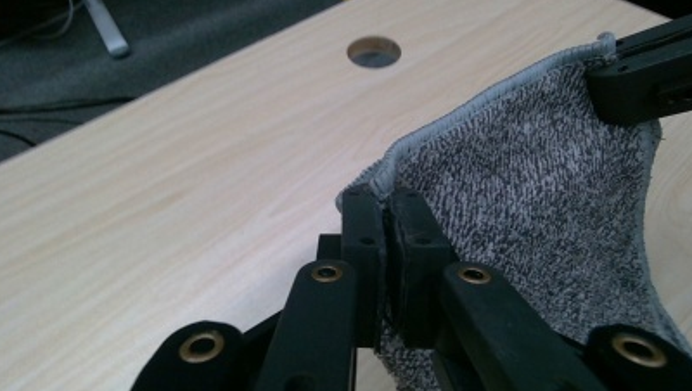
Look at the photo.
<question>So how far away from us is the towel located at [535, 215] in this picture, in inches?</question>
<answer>roughly 5.6 inches</answer>
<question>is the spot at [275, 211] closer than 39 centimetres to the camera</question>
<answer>yep</answer>
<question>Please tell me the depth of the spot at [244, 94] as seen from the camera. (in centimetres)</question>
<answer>roughly 31.7 centimetres</answer>
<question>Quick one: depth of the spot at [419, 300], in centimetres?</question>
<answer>roughly 8.0 centimetres</answer>
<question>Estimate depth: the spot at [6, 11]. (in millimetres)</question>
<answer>roughly 1551 millimetres</answer>
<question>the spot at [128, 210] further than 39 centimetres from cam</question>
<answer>nope</answer>
